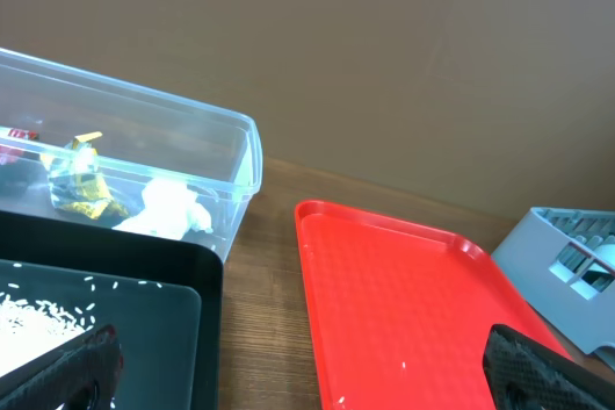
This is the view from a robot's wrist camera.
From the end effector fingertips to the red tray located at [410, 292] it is 35.8 cm.
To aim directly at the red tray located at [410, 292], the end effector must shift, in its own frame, down.
